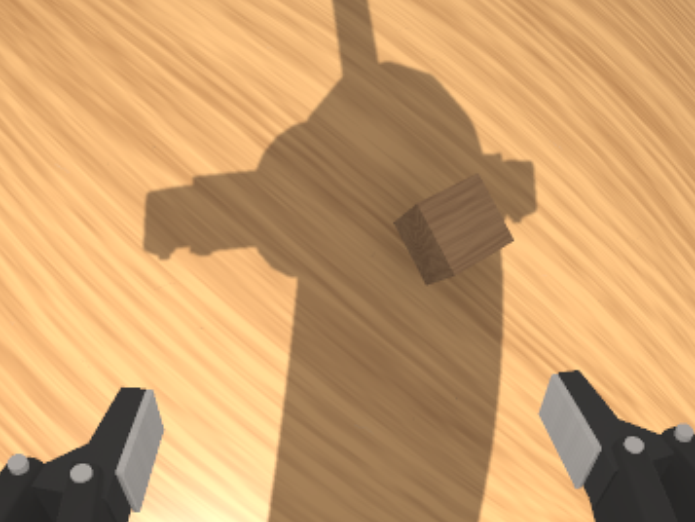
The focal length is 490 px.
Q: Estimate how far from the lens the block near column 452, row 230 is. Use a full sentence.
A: In camera coordinates, the block near column 452, row 230 has a depth of 18.2 cm.
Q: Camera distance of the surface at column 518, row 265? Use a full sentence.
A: From the lens, the surface at column 518, row 265 is about 22.0 cm away.
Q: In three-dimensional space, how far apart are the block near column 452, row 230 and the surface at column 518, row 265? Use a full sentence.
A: Measured in 3D, the distance from the block near column 452, row 230 to the surface at column 518, row 265 is 5.7 cm.
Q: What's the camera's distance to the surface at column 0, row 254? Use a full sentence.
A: The depth of the surface at column 0, row 254 is 17.3 cm.
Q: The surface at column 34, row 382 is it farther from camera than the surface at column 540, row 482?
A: No
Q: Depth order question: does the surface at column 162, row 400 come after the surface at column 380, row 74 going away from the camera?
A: No
